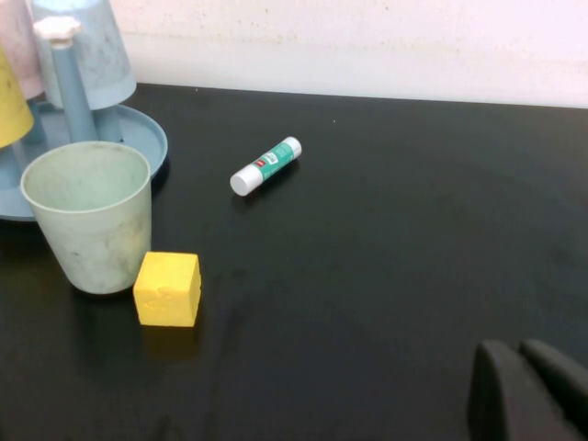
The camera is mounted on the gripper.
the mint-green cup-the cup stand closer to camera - the mint-green cup
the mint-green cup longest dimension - 10.6 cm
